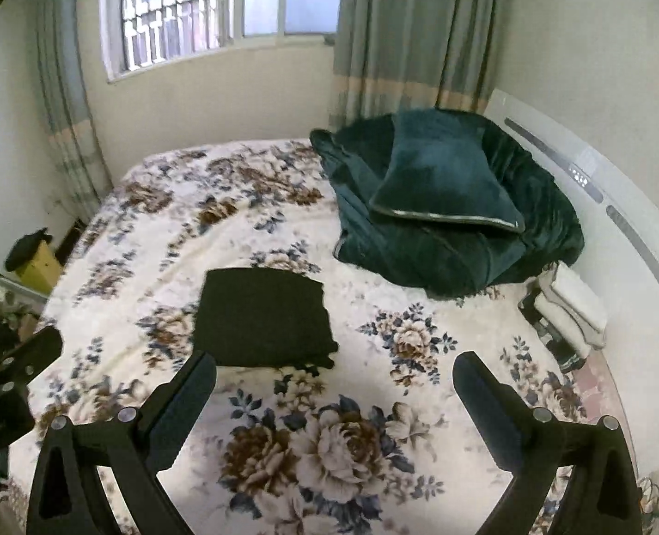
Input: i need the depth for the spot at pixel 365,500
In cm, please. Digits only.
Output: 43.1
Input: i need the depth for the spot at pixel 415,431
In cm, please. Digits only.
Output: 54.3
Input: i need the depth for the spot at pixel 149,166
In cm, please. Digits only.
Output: 124.2
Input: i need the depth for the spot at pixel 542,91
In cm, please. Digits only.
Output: 97.0
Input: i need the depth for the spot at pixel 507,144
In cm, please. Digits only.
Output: 105.0
